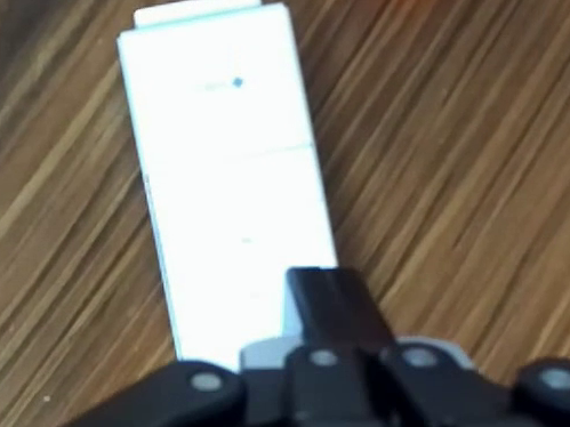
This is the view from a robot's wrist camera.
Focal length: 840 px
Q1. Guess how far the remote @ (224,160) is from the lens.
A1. That's 212 millimeters.

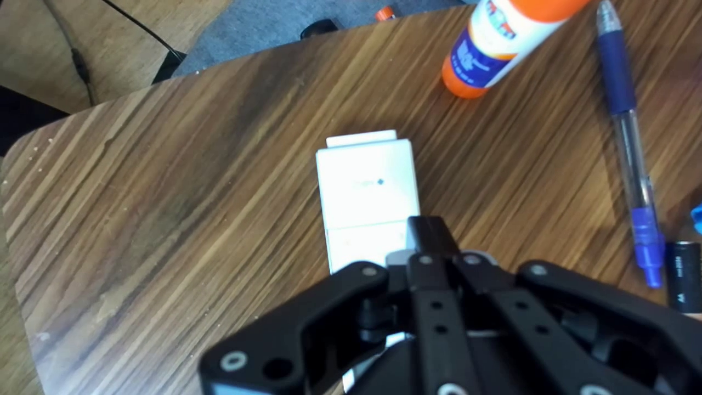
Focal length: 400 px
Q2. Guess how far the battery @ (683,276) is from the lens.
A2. That's 189 millimeters.

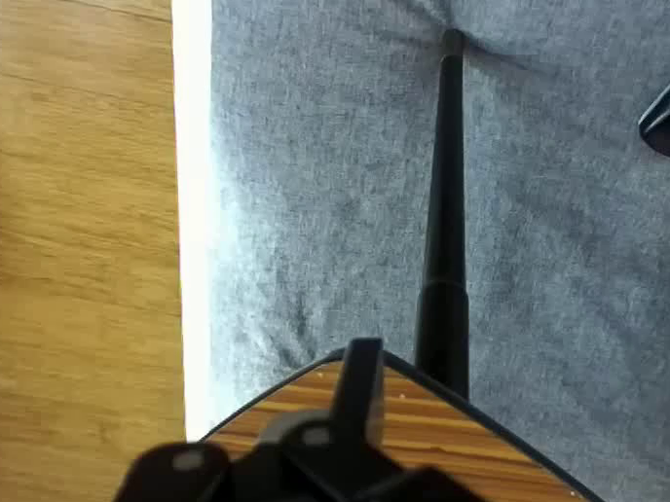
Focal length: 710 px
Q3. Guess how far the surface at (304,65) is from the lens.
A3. That's 699 millimeters.

